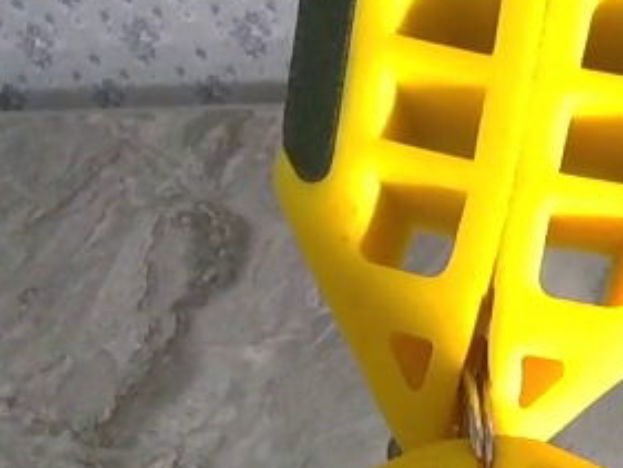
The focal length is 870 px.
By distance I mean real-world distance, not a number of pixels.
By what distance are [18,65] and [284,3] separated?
30.8 cm

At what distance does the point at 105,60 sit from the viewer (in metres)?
0.912

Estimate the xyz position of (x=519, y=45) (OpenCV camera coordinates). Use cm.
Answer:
(2.1, -1.9, 8.4)

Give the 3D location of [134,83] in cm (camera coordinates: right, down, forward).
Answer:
(-17.8, -15.5, 92.3)

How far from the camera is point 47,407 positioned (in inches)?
22.61

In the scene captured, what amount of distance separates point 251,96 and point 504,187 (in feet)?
2.680

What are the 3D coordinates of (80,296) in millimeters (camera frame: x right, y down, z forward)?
(-157, 42, 648)

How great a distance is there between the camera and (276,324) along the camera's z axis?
22.82 inches

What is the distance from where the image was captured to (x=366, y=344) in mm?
95

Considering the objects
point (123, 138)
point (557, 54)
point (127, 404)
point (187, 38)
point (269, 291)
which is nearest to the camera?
point (557, 54)

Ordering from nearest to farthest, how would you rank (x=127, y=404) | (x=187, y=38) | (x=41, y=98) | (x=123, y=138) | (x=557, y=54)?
(x=557, y=54), (x=127, y=404), (x=123, y=138), (x=187, y=38), (x=41, y=98)

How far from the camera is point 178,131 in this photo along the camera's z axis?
78.9 centimetres

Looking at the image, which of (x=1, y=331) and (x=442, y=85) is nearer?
(x=442, y=85)

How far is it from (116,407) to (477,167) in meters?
0.502

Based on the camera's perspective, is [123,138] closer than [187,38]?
Yes

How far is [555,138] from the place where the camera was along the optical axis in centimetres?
8.6

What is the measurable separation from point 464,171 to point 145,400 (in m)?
0.495

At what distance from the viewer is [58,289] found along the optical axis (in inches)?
26.01

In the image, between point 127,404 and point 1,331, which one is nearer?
point 127,404

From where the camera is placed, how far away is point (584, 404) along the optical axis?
9.1 cm

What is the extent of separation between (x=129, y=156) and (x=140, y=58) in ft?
0.536

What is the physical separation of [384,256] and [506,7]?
3.0 centimetres

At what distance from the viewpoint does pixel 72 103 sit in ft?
3.155
